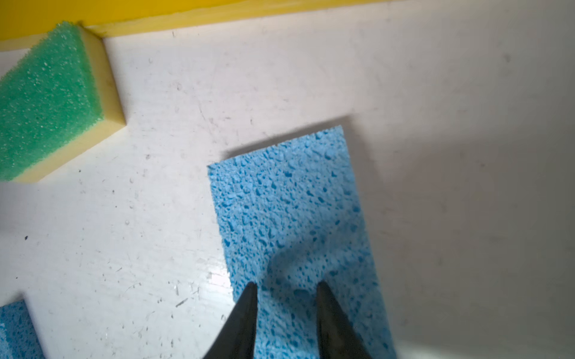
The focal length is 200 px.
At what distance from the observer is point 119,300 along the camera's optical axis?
0.148 m

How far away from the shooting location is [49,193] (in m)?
0.169

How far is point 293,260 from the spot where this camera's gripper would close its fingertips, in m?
0.014

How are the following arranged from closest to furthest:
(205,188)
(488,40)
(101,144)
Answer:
(488,40), (205,188), (101,144)

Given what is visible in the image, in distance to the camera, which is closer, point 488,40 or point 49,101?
point 488,40

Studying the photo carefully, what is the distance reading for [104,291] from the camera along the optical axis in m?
0.152

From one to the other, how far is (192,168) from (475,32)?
0.161 m

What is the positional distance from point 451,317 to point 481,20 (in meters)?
0.127

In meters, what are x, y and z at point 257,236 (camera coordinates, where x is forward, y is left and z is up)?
(0.105, 0.016, -0.029)

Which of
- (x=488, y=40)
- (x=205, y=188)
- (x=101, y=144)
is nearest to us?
(x=488, y=40)

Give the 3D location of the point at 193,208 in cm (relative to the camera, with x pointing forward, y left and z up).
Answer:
(13.1, 6.0, -1.9)

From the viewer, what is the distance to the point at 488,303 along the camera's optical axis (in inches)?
3.52

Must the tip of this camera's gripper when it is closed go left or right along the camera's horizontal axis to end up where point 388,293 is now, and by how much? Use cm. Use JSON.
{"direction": "right", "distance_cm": 5.2}

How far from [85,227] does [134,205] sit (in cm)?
5.4

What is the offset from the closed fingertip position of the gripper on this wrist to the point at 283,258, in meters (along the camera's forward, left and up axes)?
(0.007, 0.001, 0.012)

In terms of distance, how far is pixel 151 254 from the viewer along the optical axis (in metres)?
0.140

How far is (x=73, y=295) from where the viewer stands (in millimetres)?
162

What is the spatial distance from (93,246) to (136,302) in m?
0.054

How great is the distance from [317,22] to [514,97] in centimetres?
9.5

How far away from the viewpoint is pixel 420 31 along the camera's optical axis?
0.096 metres

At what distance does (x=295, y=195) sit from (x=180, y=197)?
0.269 ft

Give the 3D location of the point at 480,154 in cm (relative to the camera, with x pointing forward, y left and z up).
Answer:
(9.0, -8.6, 0.9)

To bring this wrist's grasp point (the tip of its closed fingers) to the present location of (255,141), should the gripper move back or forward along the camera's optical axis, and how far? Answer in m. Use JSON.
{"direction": "forward", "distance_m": 0.024}

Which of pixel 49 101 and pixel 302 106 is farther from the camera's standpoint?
pixel 49 101

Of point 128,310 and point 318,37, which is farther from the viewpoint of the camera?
point 128,310

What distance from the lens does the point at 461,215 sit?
9.2 centimetres

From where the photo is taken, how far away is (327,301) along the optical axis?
0.262 ft
